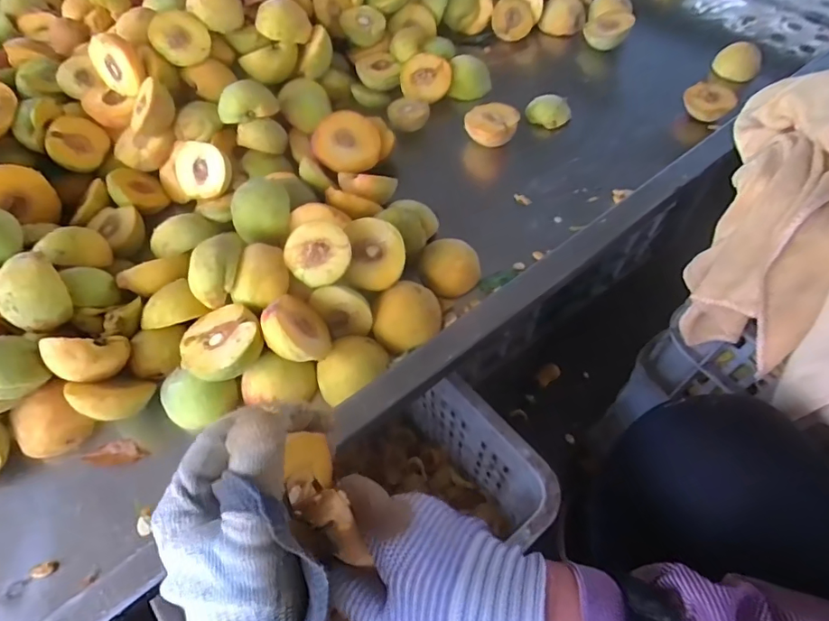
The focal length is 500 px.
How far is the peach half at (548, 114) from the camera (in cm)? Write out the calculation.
Edge pixels: (524, 112), (571, 112)
True size: about 5.7 cm
Apparent size = 571 - 524 = 47 px
Distance = focal length * true size / apparent size = 500 * 5.7 / 47 = 60.6 cm
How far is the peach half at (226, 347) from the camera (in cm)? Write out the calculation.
Edge pixels: (179, 345), (263, 345)
True size: about 6.9 cm
Apparent size = 263 - 179 = 84 px
Distance = focal length * true size / apparent size = 500 * 6.9 / 84 = 41.1 cm
